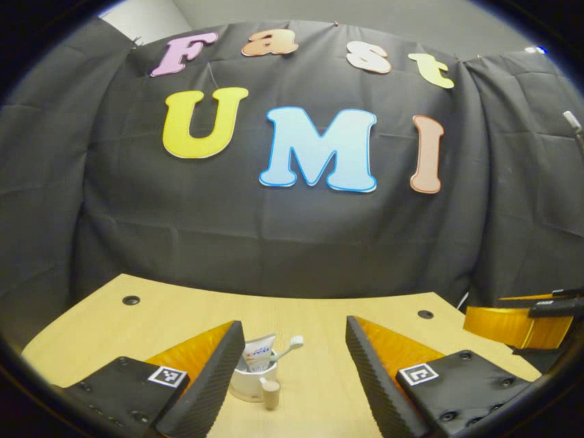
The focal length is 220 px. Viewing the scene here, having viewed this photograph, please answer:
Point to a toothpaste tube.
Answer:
[260, 353]

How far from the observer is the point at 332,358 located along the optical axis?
0.40m

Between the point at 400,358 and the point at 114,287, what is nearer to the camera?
the point at 400,358

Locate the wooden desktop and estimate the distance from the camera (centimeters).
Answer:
(309, 313), 60.3 centimeters

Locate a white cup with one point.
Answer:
[249,384]

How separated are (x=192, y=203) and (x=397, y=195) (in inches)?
30.04

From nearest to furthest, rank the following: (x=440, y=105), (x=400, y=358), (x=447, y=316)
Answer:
(x=400, y=358) → (x=447, y=316) → (x=440, y=105)

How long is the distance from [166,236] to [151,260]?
0.15 m

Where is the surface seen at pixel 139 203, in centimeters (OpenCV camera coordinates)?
(-61.5, -7.7, 73.0)

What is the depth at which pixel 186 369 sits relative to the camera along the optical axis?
7.3 centimetres

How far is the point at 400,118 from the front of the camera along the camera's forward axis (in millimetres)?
710

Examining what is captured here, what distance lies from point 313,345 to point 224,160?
731 mm

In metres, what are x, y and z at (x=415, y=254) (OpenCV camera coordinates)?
(0.494, 0.159, 0.768)

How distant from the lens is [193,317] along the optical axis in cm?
51.4

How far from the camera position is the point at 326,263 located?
0.78m

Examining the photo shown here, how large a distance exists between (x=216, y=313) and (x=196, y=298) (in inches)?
4.53

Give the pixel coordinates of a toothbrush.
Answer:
(294, 344)

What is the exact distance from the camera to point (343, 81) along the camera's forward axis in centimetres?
70.3

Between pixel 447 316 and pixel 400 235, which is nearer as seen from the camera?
pixel 447 316

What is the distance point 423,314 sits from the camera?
554 mm

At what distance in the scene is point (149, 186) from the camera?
73.1 centimetres
